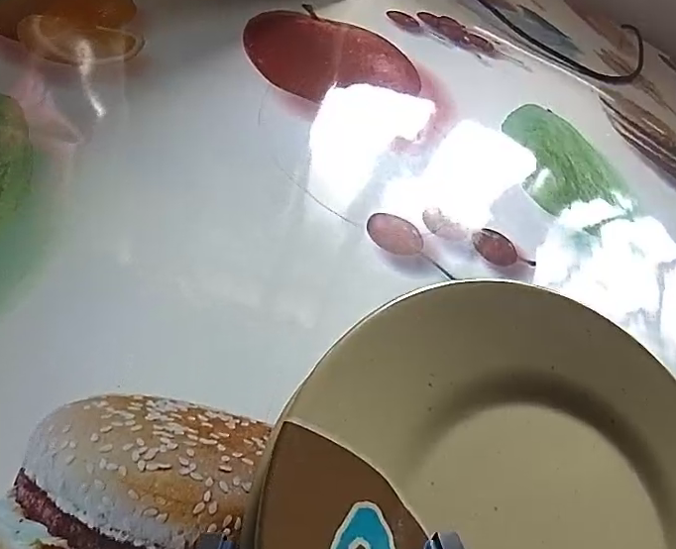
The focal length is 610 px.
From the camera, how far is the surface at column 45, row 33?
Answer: 0.218 meters.
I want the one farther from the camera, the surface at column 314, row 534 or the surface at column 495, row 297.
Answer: The surface at column 495, row 297.
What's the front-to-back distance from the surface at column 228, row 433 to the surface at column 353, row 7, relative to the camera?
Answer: 0.162 meters.
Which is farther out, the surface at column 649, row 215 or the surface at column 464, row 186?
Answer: The surface at column 649, row 215.
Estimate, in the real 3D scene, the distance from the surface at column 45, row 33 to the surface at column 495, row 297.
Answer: 0.203 meters.
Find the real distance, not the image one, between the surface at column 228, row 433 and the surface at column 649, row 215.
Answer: 0.251 meters.
